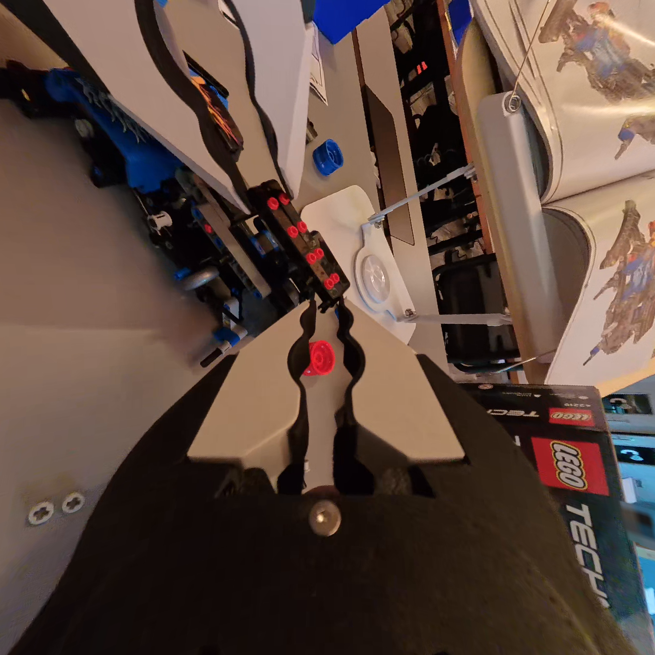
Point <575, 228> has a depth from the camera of 7.2 inches.
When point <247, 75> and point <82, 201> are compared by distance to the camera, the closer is point <247, 75>.
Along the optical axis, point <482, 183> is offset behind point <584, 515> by 2.5 inches.
